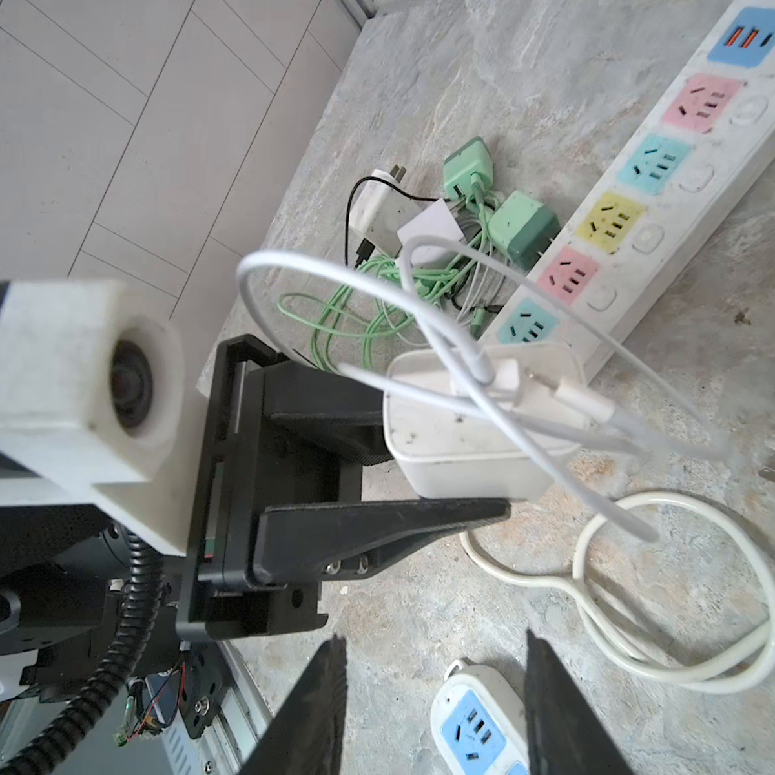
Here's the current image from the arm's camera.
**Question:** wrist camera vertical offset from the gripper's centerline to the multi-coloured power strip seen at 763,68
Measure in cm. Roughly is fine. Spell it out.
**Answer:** up fourteen centimetres

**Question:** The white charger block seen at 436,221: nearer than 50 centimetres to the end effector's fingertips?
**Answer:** yes

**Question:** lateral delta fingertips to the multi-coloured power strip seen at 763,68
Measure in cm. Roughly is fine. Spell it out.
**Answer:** right twenty centimetres

